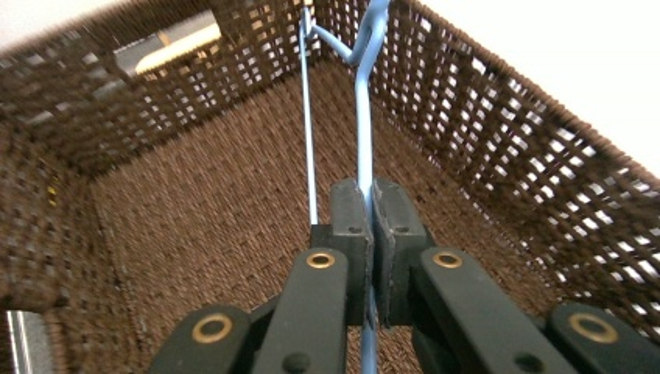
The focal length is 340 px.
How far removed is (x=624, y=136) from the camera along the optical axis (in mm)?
280

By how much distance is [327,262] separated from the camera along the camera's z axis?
0.245 ft

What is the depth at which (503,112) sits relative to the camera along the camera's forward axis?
19.1 cm

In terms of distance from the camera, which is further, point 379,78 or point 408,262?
point 379,78

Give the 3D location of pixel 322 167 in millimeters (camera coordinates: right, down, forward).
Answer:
(-6, -17, 283)

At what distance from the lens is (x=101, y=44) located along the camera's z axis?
9.24 inches

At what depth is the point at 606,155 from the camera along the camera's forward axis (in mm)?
154

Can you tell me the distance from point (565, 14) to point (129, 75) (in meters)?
0.42

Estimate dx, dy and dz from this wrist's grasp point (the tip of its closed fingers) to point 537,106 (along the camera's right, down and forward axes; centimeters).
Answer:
(9.7, -4.9, 5.8)

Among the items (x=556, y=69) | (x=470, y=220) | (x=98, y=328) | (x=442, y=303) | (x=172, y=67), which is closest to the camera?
(x=442, y=303)

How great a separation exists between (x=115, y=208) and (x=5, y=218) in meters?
0.10

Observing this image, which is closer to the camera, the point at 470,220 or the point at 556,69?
the point at 470,220

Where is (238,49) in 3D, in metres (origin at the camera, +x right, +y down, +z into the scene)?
(-0.079, -0.120, 0.291)

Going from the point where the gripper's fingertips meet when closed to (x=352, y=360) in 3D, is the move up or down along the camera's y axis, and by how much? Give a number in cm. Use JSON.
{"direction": "down", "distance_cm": 10.2}

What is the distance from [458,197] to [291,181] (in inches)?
5.21

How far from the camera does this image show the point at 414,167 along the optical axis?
10.79 inches

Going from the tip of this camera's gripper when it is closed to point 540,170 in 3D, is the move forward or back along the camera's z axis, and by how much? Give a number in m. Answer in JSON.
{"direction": "forward", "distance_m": 0.077}

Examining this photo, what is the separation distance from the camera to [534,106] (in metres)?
0.17

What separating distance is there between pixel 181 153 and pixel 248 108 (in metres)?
0.07

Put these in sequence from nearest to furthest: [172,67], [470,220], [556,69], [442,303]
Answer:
[442,303] < [470,220] < [172,67] < [556,69]

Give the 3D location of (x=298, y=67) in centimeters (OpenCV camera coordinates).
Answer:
(-3.2, -11.9, 33.7)

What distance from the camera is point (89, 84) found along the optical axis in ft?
0.81

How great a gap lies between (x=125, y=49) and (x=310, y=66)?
162mm

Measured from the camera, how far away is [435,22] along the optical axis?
7.86 inches

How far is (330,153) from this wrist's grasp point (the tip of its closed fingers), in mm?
179

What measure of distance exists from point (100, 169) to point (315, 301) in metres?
0.31

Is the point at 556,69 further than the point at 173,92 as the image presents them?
Yes
